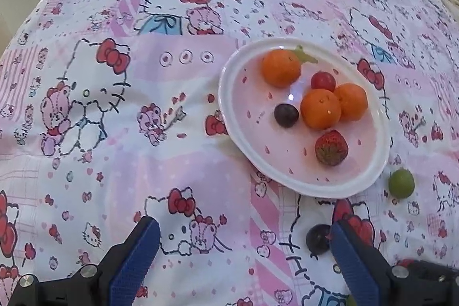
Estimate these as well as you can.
In actual dimensions, is the dark grape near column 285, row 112 or the plate near column 282, row 153 shorter in length? dark grape
When the plate near column 282, row 153 is moved to the green round fruit near column 402, row 181, does it go right or left in the photo? right
If the plate near column 282, row 153 marks the destination, how far should the strawberry near column 331, row 148 travel left/right, up/down and forward/back as the camera sees it? Give it in cm. Positive means left and down and forward. 4.4, 0.5, 1.7
When the green round fruit near column 402, row 181 is moved to the dark grape, does it go right or left in the photo? left
